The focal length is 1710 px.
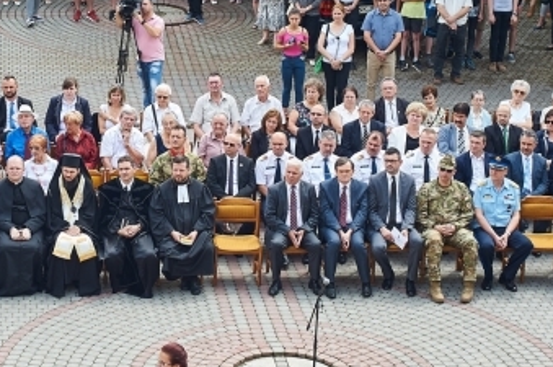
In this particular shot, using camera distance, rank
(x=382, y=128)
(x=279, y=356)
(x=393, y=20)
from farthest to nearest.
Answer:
(x=393, y=20) > (x=382, y=128) > (x=279, y=356)

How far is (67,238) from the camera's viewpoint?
17.5 m

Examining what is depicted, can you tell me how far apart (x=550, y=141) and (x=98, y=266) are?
540 cm

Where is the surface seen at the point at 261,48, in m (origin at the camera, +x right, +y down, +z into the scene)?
(-0.22, -2.08, 26.33)

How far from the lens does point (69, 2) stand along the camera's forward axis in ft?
92.9

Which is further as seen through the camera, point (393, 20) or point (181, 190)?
point (393, 20)

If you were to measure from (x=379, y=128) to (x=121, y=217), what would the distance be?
11.1ft

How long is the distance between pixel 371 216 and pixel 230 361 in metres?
2.83

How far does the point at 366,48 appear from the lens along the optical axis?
1005 inches

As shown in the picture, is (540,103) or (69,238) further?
(540,103)

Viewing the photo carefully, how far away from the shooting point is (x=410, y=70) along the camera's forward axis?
83.0 ft

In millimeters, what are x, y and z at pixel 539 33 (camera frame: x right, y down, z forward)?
(4172, -2396, 27632)

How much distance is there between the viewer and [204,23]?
27.4 meters

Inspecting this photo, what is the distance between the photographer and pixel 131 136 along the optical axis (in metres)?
19.2

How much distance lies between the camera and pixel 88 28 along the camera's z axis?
88.3ft

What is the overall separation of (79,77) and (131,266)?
23.8 feet

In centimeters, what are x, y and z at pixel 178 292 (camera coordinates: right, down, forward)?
(-102, 114, 1781)

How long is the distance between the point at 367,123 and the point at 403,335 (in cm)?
347

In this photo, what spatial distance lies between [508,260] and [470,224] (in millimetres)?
536

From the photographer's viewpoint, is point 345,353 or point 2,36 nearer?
point 345,353

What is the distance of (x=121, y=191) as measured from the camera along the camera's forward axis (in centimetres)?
1789

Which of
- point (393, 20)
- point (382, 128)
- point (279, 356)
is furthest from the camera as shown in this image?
point (393, 20)

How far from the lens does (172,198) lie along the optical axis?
17.9 m
